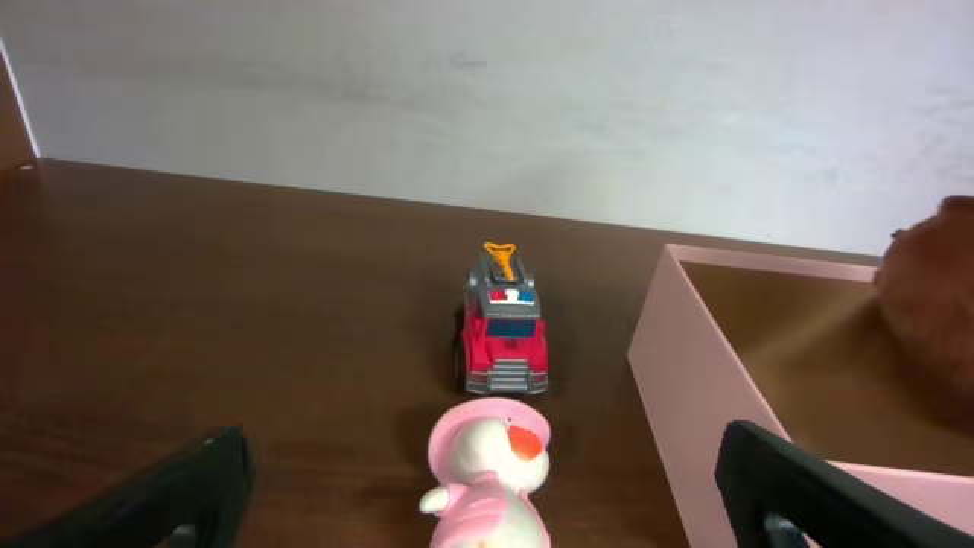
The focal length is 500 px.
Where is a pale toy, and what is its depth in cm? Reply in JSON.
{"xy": [492, 433], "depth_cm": 25.2}
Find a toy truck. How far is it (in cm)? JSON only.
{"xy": [502, 344], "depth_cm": 31.8}
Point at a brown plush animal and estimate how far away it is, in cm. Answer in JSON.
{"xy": [924, 276], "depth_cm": 28.1}
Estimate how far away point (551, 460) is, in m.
0.304
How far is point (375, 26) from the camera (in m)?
0.532
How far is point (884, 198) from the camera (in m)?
0.607
